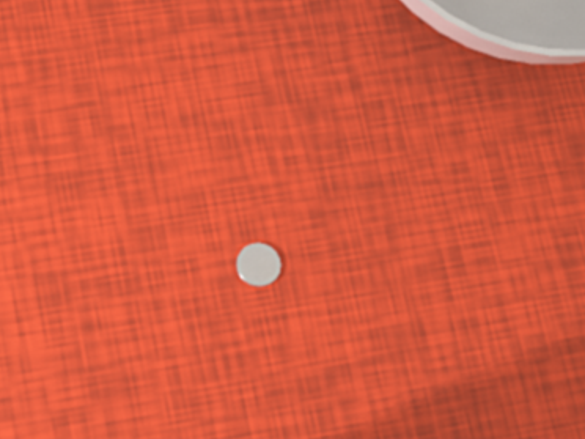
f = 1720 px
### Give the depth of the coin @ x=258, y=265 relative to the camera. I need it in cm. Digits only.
72.8

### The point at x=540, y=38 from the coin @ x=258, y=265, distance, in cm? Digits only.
16.5

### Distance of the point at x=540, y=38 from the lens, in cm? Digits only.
76.9

